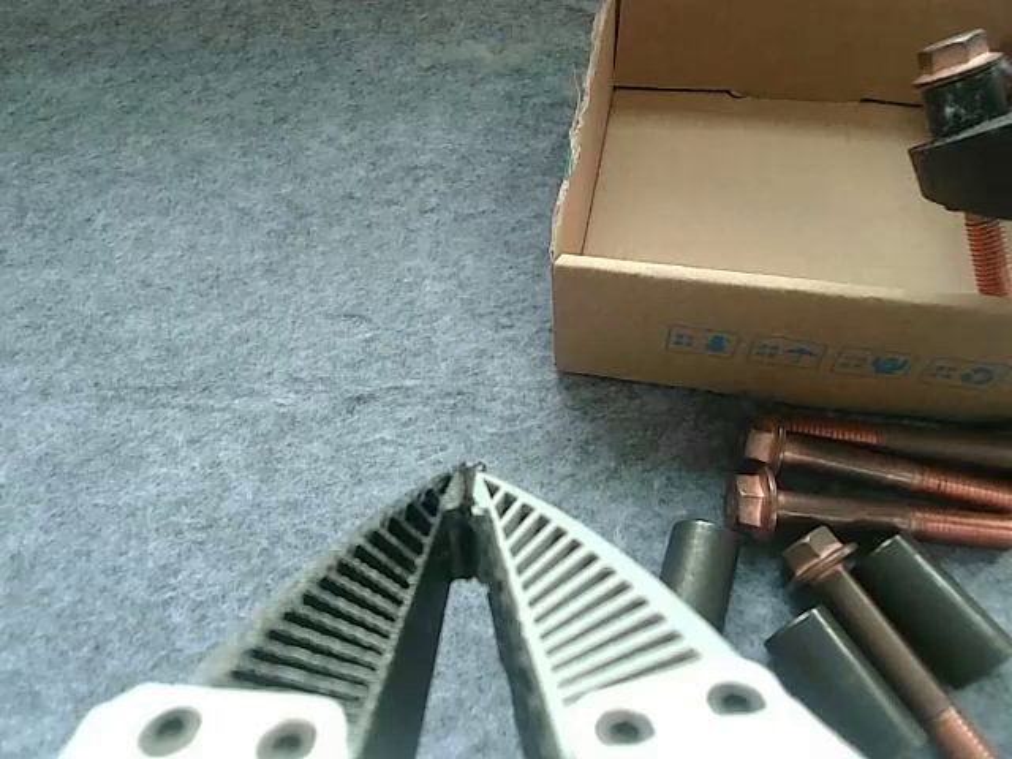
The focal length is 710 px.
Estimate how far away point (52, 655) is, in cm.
19.0
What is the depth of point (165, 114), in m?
0.316
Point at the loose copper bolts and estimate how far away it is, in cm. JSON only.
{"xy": [886, 459], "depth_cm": 19.7}
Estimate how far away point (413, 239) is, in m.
0.266
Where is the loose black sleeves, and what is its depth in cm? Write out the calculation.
Location: (702, 568)
Opposite edges: (661, 566), (733, 580)
Size in pixels = √((733 − 661)² + (580 − 566)²) = 73 px
True size ≈ 1.7 cm
Depth = focal length × true size / size in pixels = 710 × 1.7 / 73 = 16.5 cm
